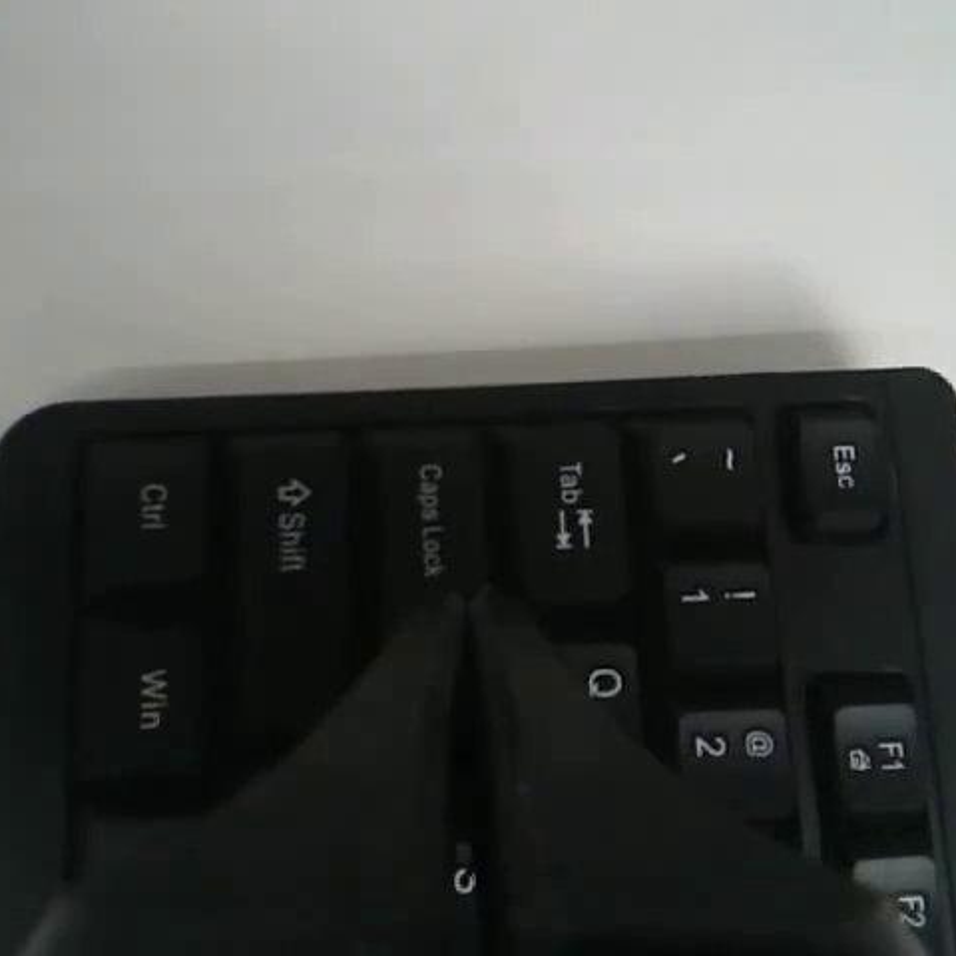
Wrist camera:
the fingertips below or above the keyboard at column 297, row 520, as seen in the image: below
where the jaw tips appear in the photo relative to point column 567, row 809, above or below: above
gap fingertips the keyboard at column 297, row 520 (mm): 34
